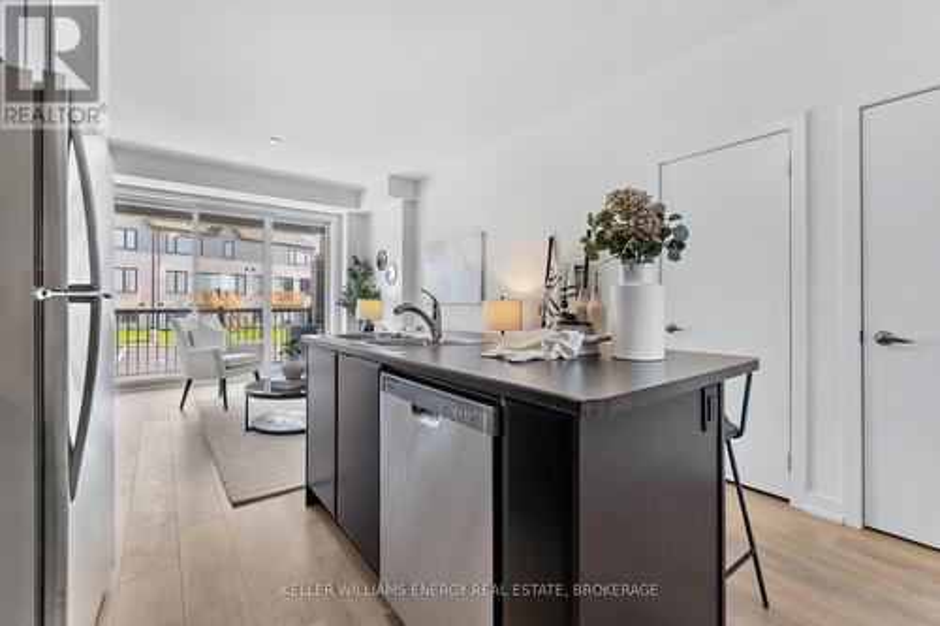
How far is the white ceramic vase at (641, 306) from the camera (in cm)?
137.5
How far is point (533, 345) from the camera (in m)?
1.41
